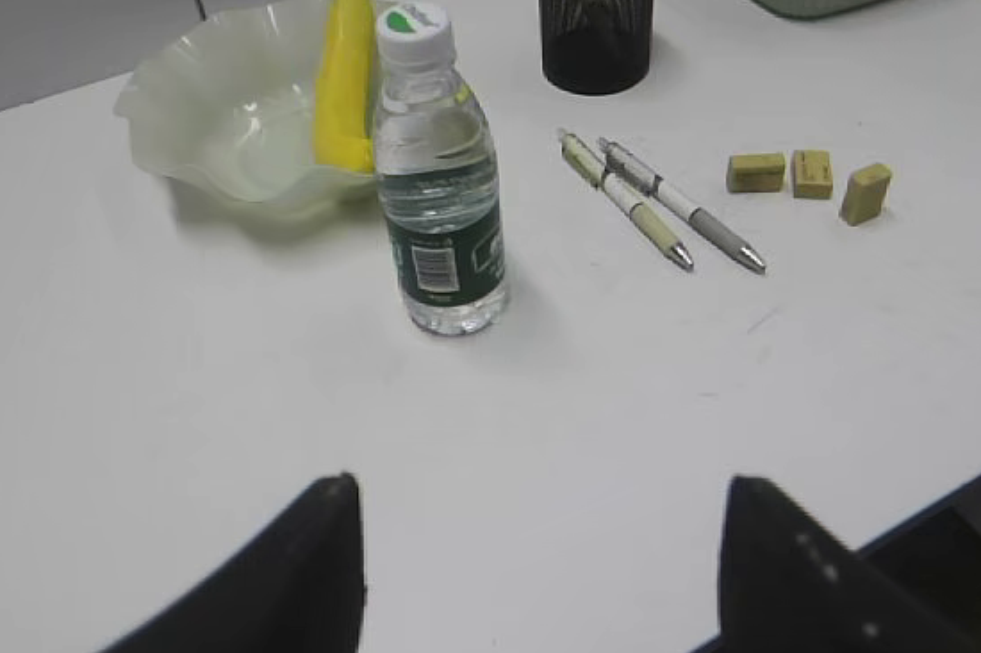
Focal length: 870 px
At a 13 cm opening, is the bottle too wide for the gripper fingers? no
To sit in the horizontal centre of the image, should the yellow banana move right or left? right
